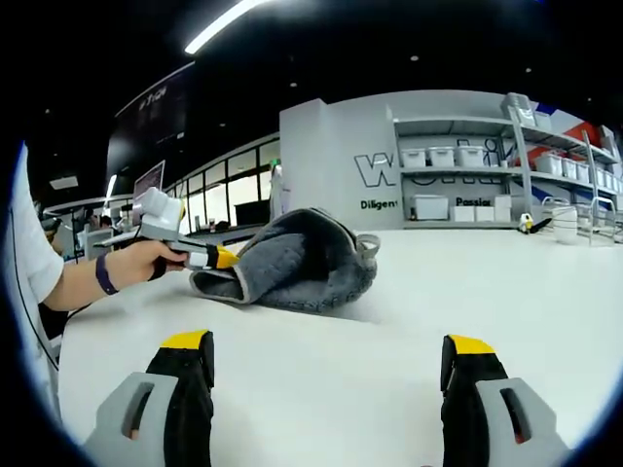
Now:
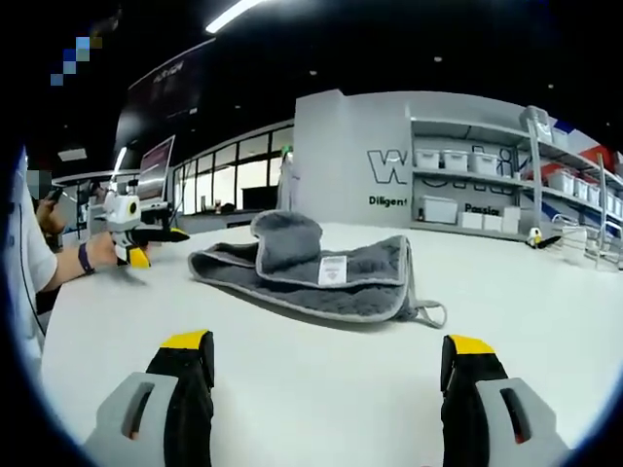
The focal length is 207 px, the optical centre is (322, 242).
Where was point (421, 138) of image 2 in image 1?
[405, 138]
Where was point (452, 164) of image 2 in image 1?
[438, 161]
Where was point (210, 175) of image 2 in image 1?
[202, 194]
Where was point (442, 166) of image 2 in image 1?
[429, 164]
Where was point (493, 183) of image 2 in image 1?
[481, 174]
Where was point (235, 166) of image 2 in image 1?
[225, 184]
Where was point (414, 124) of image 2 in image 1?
[397, 125]
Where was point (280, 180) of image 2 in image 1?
[271, 194]
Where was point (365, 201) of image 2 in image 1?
[357, 206]
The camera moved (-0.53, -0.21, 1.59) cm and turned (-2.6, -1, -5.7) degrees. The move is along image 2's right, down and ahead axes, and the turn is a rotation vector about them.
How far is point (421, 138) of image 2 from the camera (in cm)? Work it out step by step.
In image 1: (405, 138)
Lens distortion: too large to triangulate
Estimated depth ~ 220.4 cm
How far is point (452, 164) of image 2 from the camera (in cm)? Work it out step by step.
In image 1: (438, 161)
Lens distortion: too large to triangulate
Estimated depth ~ 174.0 cm
